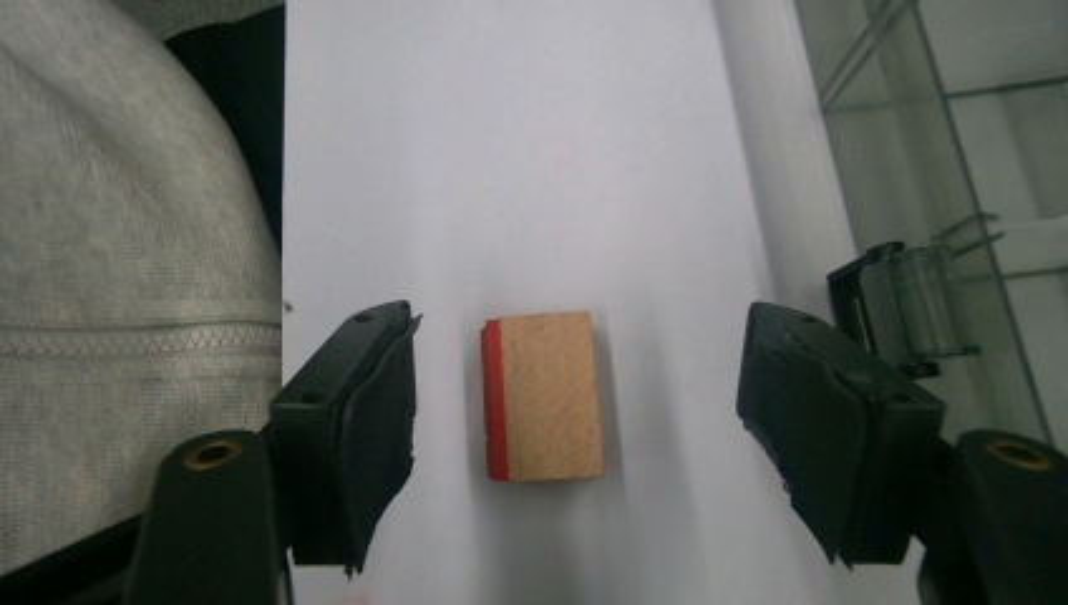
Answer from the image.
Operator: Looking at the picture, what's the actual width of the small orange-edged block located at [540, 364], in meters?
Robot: approx. 0.024 meters
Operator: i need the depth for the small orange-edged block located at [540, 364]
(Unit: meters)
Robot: approx. 0.119 meters
